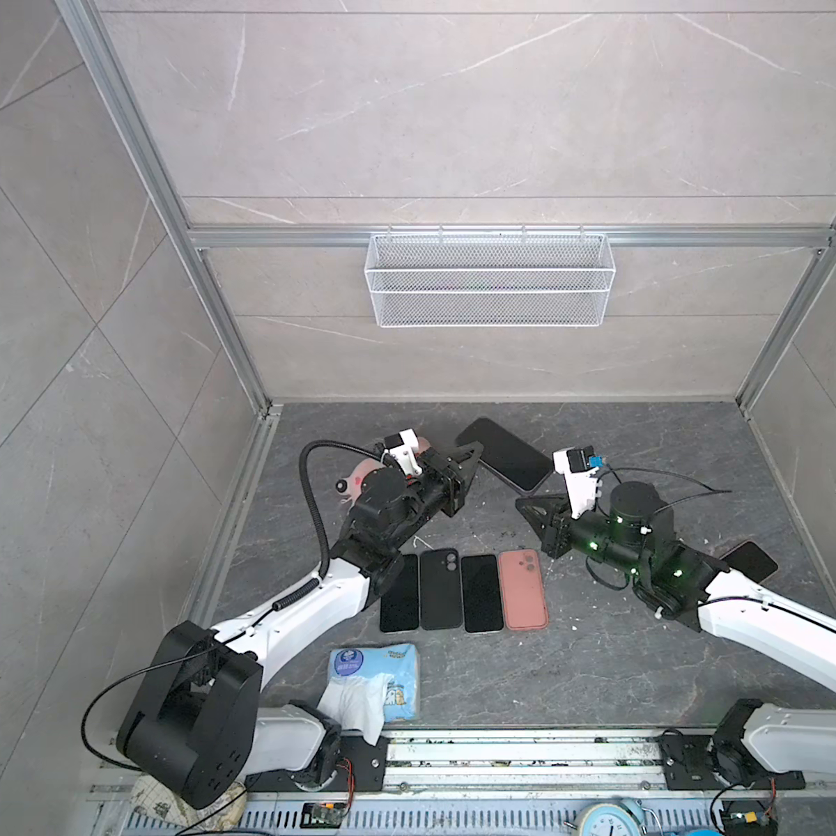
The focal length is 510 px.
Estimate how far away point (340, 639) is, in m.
0.867
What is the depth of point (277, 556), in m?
0.965
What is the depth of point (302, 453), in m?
0.689
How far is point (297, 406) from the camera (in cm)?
122.3
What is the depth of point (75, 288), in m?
0.695
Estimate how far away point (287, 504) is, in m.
1.041
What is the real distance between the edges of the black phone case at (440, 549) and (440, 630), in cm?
15.0
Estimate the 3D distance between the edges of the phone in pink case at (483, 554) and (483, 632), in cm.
14.0
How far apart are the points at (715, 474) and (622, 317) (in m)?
0.397
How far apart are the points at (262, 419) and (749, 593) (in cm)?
110.9
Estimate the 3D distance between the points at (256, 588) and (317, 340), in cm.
53.7
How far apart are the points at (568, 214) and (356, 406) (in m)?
0.646
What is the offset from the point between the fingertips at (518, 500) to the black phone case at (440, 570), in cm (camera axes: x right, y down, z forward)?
-13.2, 15.3, 19.9
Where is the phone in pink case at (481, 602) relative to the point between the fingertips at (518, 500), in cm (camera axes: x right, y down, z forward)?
-5.5, 20.0, 16.0
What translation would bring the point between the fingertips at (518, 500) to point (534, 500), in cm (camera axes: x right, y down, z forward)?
2.0, -0.4, -3.5
